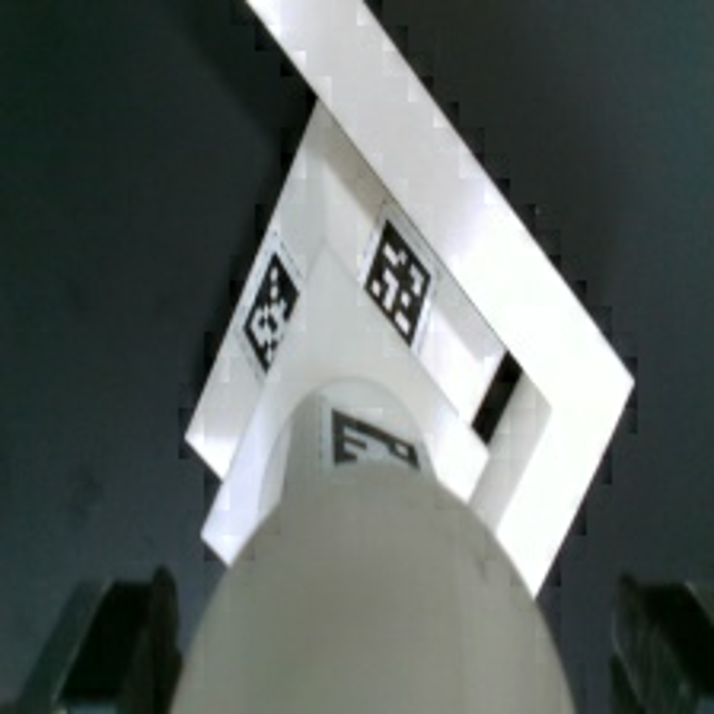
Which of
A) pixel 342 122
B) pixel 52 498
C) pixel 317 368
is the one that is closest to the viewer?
pixel 317 368

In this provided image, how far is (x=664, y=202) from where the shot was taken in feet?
0.628

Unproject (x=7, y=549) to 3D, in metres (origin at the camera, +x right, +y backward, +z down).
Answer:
(-0.141, -0.200, 0.044)

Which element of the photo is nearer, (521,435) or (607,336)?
(521,435)

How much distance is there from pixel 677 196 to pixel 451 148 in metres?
0.099

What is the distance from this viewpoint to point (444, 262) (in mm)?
159

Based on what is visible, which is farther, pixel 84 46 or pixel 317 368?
pixel 84 46

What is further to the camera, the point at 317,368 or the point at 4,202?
the point at 4,202

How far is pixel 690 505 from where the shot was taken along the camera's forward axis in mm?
208

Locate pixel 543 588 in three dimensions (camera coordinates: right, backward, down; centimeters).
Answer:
(7.5, -21.0, 5.5)

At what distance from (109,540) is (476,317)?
0.150 m

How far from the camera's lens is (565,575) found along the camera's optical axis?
209mm

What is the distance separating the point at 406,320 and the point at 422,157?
34 mm

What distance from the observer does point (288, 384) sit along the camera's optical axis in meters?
0.128

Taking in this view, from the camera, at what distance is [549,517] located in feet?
0.569

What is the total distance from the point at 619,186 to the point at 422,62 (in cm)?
7.9

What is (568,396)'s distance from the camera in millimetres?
168

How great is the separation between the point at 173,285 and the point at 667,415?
0.640 feet

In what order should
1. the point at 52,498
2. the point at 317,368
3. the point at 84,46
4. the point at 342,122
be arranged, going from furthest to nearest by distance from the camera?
the point at 52,498, the point at 84,46, the point at 342,122, the point at 317,368

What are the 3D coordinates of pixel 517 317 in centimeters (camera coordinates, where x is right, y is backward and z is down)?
(5.0, -16.3, -0.6)

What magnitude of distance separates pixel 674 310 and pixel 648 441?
0.101 ft

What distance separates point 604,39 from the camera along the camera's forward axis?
0.183m

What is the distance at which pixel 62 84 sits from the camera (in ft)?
0.583
